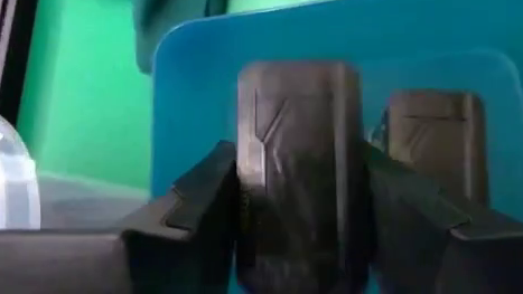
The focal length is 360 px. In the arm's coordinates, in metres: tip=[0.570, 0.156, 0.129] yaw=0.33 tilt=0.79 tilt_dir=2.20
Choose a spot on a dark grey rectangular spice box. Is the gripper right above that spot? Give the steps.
Dark grey rectangular spice box: at (299, 160)
Where the gripper would land: (292, 159)
Error right in the image ≈ 0.007 m
Error up in the image ≈ -0.005 m
Image right, in the arm's axes = (cos(yaw), sin(yaw)) = (cos(0.33), sin(0.33)) = (0.946, 0.324)
Image up, in the arm's axes = (-sin(yaw), cos(yaw)) = (-0.324, 0.946)
Move = error right · image right + error up · image up = 0.007 · (0.946, 0.324) + (-0.005) · (-0.324, 0.946) = (0.008, -0.002) m
Target = tip + move = (0.570, 0.156) + (0.008, -0.002) = (0.578, 0.154) m
Distance to move = √(0.008² + (-0.002)²) = 0.008 m
Lined up (within 0.02 m)? 0.008 < 0.02, so yes
